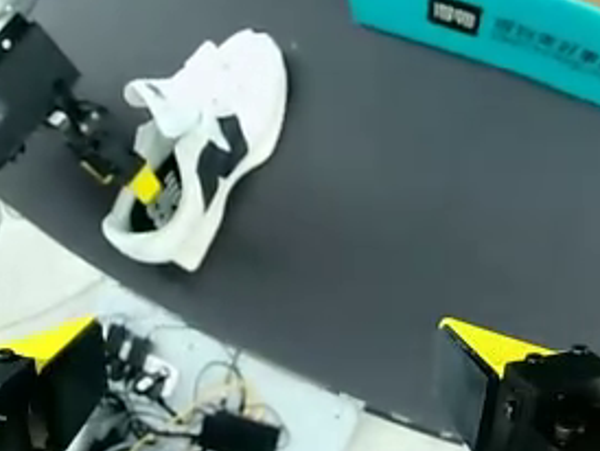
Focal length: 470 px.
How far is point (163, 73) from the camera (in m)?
0.608
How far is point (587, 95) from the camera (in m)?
0.435
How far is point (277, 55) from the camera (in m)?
0.517
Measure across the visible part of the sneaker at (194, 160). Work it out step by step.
Physical size ~ 24.6 cm
Edges: (177, 266), (214, 46)
Size in the image = sqrt((214 - 177)**2 + (266 - 46)**2) = 223 px
